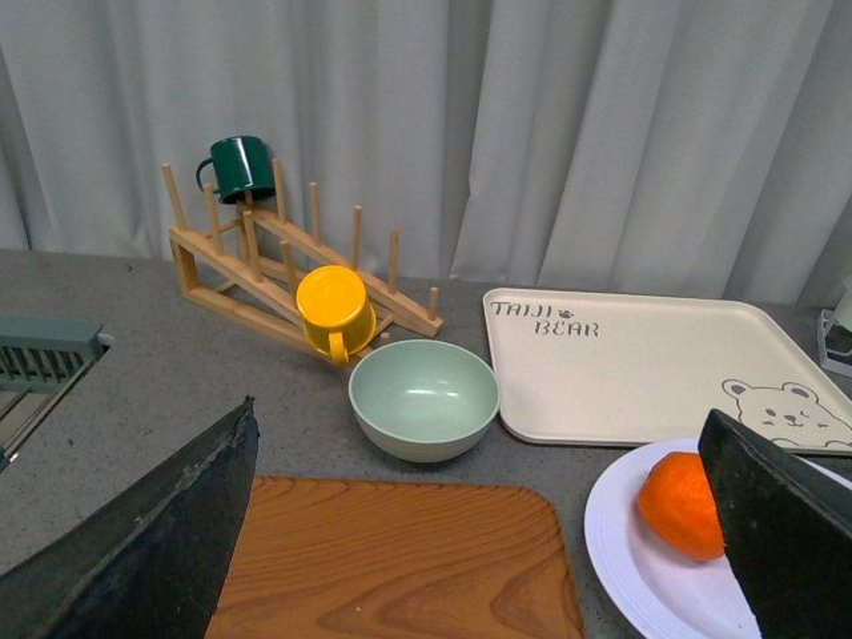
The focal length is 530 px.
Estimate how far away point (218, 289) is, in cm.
68.7
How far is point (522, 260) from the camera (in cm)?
74.8
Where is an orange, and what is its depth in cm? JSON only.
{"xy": [675, 505], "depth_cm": 38.4}
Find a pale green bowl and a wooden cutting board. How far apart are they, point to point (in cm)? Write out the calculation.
Pale green bowl: at (424, 398), depth ≈ 53.0 cm
Wooden cutting board: at (338, 559), depth ≈ 38.3 cm
Offset across the image ≈ 11.5 cm
Depth offset = 53.0 - 38.3 = 14.7 cm
Straight-line distance = √(offset across the image² + depth offset²) = √(11.5² + 14.7²) = 18.7 cm
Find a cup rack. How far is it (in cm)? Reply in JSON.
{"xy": [241, 269], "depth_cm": 59.6}
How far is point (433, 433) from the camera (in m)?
0.50
